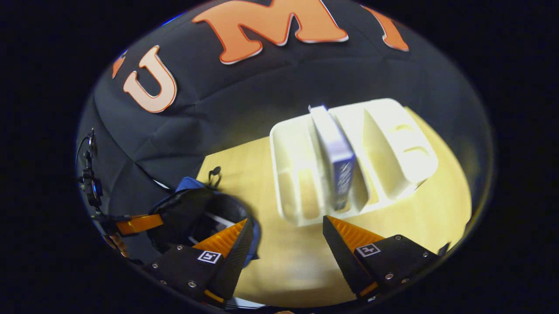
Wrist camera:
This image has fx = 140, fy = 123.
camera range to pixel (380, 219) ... 26.3 cm.
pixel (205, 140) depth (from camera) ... 59.3 cm.
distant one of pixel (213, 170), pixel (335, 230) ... Pixel (213, 170).
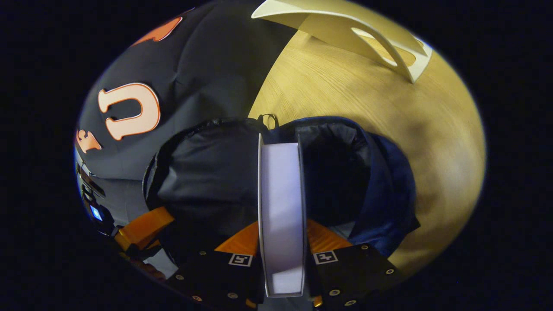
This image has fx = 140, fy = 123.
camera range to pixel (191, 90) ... 33.6 cm.
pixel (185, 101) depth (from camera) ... 35.7 cm.
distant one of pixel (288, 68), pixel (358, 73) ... Pixel (288, 68).
